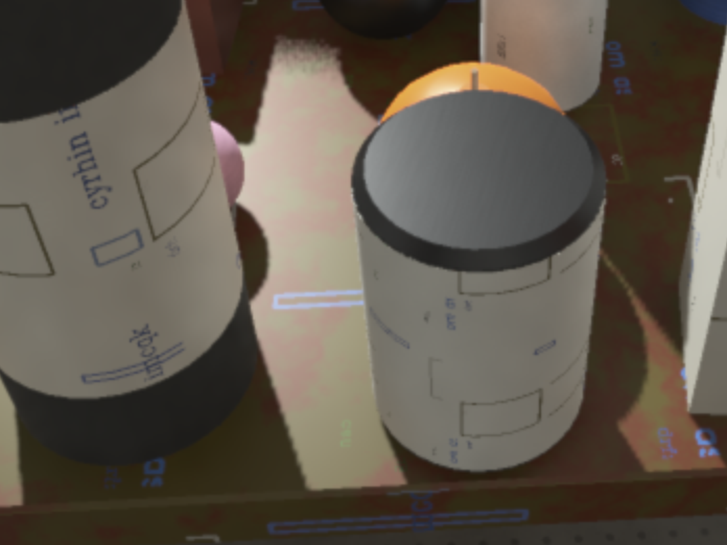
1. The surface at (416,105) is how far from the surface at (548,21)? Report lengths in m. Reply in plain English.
Somewhere around 0.136 meters.
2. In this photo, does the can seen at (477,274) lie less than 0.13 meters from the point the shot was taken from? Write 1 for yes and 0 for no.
0
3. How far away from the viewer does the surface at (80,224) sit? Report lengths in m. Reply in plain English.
Close to 0.325 meters.
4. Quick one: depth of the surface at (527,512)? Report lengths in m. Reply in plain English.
Its depth is about 0.409 meters.
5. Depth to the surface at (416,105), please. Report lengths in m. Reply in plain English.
Looks like 0.357 meters.
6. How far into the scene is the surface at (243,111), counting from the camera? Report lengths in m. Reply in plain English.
0.527 meters from the camera.
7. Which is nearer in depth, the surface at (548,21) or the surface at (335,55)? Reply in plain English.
Closer: the surface at (548,21)
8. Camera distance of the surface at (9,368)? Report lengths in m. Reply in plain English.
The depth is 0.384 meters.
